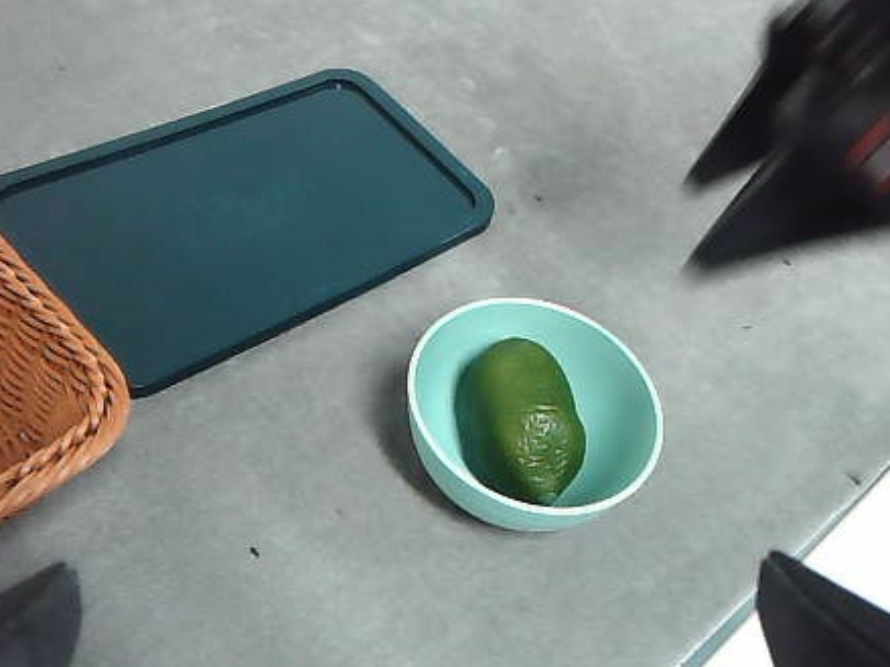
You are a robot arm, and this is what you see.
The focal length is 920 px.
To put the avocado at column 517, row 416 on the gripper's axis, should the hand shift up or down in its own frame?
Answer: Down
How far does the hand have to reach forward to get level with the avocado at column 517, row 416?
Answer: 28.5 centimetres
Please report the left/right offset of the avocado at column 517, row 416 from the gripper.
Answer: Right 4.3 centimetres
